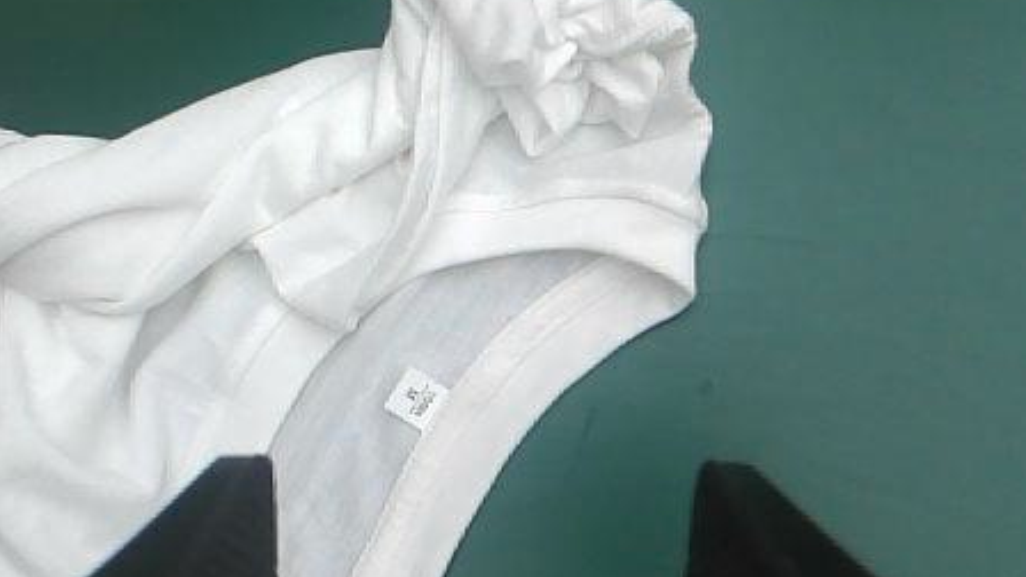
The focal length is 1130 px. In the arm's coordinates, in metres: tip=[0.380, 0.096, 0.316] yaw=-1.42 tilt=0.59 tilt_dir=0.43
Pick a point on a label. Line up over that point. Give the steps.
Label: at (408, 406)
Going straight down, the gripper lands at: (603, 502)
Offset right in the picture ≈ -0.060 m
Offset up in the picture ≈ 0.027 m
Picture right, in the arm's axes = (cos(yaw), sin(yaw)) = (cos(-1.42), sin(-1.42)) = (0.150, -0.989)
Picture up, in the arm's axes = (-sin(yaw), cos(yaw)) = (0.989, 0.150)
Move = offset right * picture right + offset up * picture up = -0.060 * (0.150, -0.989) + 0.027 * (0.989, 0.150) = (0.018, 0.063) m
Goal = tip + move = (0.380, 0.096) + (0.018, 0.063) = (0.398, 0.159) m
Length of the move = sqrt(0.018^2 + 0.063^2) = 0.066 m
Lined up already (within 0.02 m)? 0.066 >= 0.02, so no
